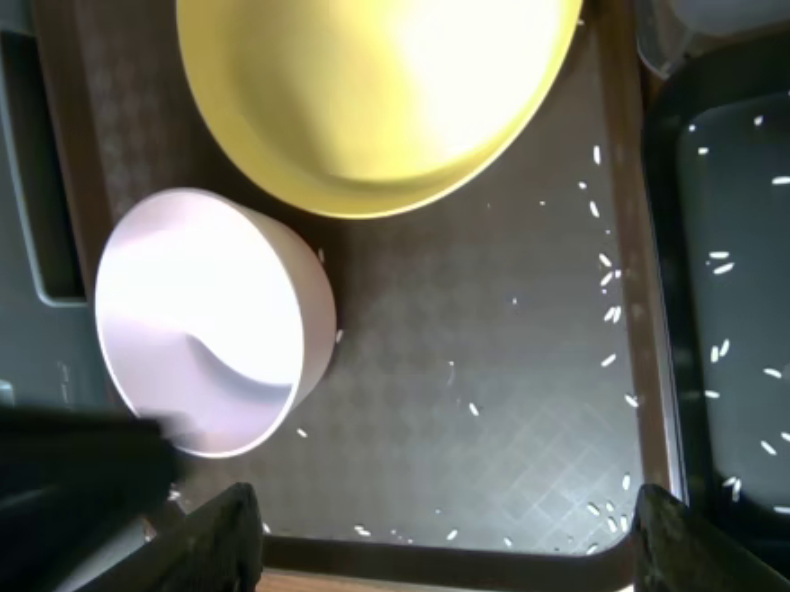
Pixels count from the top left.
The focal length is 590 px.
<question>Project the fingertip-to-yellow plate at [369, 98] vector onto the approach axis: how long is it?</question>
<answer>about 201 mm</answer>
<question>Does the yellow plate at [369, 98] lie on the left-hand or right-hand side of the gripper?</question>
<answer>left</answer>
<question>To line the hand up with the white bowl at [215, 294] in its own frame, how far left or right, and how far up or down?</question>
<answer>left 115 mm, down 39 mm</answer>
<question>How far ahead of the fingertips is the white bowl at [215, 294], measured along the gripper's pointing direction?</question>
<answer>about 202 mm</answer>
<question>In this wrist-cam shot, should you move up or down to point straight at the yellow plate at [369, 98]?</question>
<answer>up</answer>
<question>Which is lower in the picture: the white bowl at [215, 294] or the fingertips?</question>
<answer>the fingertips</answer>
